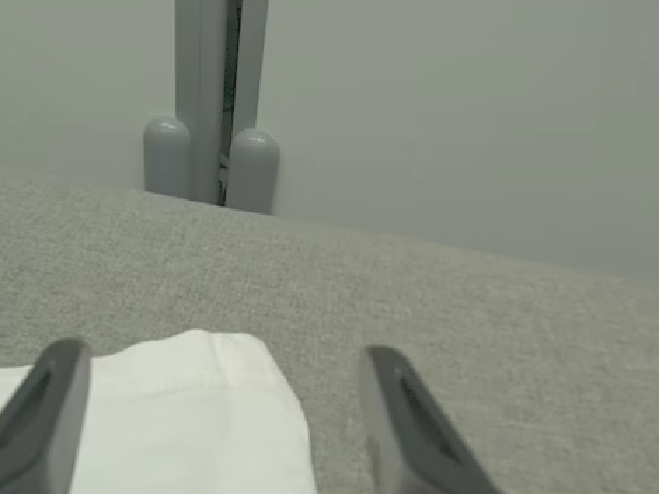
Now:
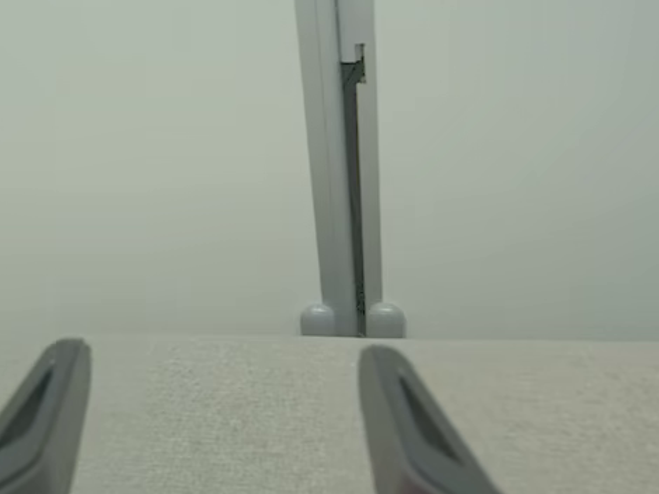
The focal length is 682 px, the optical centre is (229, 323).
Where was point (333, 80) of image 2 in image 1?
out of view
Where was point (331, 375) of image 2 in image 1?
[89, 284]
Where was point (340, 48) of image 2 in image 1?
out of view
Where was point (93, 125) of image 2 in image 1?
out of view
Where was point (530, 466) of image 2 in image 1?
out of view
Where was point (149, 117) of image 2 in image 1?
out of view
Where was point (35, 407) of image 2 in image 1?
on the gripper
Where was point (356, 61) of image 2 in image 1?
out of view
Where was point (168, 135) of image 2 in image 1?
out of view
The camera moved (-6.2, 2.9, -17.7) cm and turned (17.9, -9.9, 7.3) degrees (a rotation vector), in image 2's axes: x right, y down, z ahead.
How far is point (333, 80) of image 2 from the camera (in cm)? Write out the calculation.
Same point in image 1: out of view, so can't triangulate
Estimated depth ≈ 61.8 cm
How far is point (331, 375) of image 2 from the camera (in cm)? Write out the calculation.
Same point in image 1: (89, 284)
Lens distortion: small
Without the rotation = (89, 284) rotated by (-17.9, 9.9, -7.3) degrees = (217, 511)
Shift in y = 511 − 375 = 136 px
Pixels from centre = 511 − 323 = 188 px
Depth = (focal length × move down − pixels from centre × move ahead) ÷ shift = (682 × 2.9 − 188 × (-17.7)) ÷ 136 = (1977.8 − (-3327.6)) ÷ 136 = 5305.4 ÷ 136 = 39.0 cm
